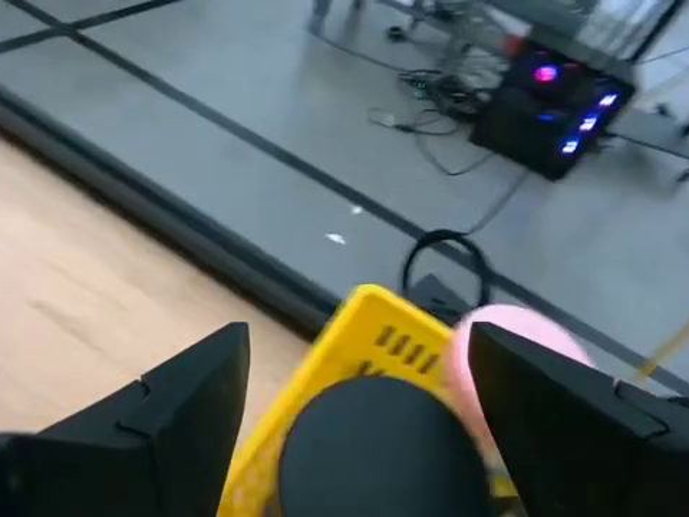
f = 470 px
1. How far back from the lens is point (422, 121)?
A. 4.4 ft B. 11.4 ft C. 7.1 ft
C
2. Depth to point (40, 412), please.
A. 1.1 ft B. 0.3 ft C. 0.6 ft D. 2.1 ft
C
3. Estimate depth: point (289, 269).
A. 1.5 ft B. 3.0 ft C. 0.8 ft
C
